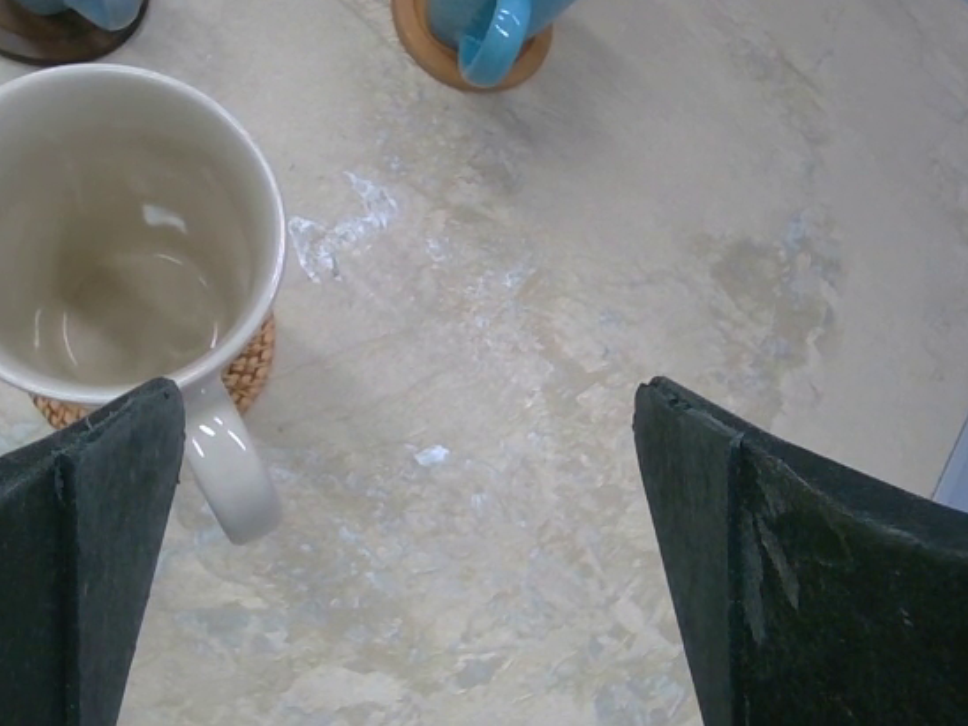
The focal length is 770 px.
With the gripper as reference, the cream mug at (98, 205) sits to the left.
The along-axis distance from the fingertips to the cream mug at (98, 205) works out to 0.11 meters.
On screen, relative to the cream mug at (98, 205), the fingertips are lower.
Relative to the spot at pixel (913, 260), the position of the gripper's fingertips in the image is lower.
